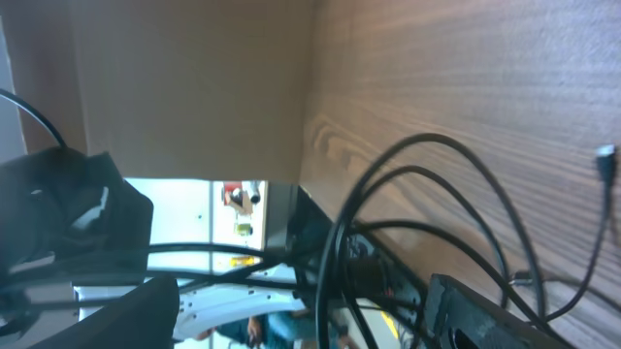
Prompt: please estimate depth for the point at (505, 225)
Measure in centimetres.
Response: 32.6

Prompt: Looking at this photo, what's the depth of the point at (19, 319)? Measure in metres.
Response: 0.160

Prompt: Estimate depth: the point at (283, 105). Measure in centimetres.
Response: 93.4

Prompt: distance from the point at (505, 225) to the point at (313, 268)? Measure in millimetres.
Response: 250

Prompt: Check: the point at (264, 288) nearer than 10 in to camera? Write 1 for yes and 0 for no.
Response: 0

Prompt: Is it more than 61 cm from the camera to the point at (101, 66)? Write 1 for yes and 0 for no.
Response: 1

